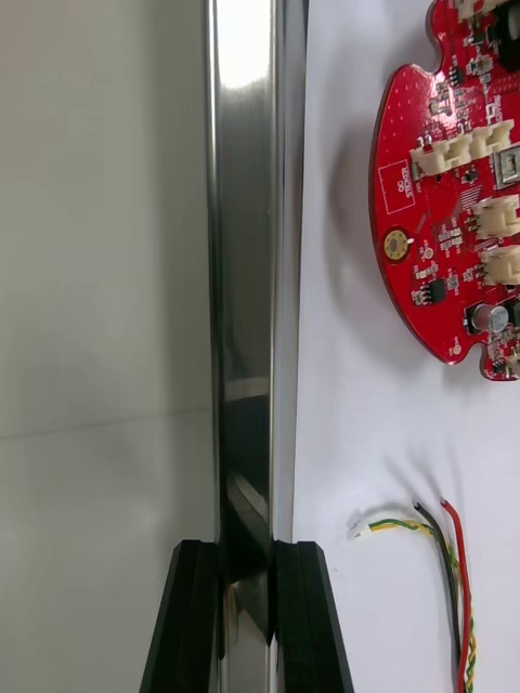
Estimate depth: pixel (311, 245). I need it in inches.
Close to 4.3 inches.
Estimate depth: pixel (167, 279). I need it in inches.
Close to 4.1 inches.
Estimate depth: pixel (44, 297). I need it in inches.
Close to 3.9 inches.
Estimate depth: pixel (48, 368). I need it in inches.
Close to 4.1 inches.
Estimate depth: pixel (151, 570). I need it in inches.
Close to 4.8 inches.
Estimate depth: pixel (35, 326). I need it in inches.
Close to 3.9 inches.
